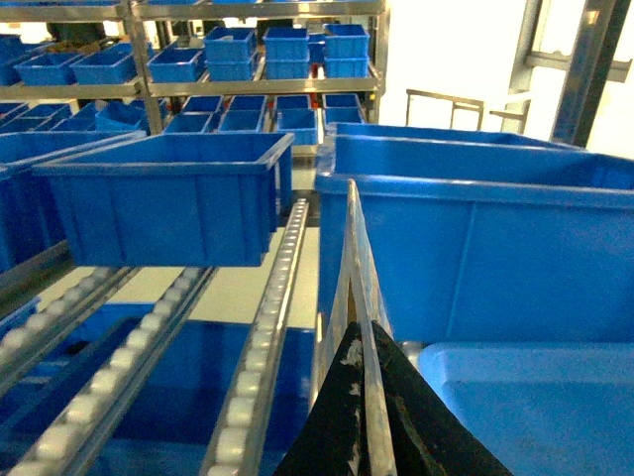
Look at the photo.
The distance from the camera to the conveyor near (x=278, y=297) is 60.0cm.
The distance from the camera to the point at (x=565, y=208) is 35.8cm.
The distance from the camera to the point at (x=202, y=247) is 64.2cm.
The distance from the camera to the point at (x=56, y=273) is 65.6cm.
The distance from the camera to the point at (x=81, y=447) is 34.8cm.
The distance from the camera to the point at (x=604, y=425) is 33.8cm.
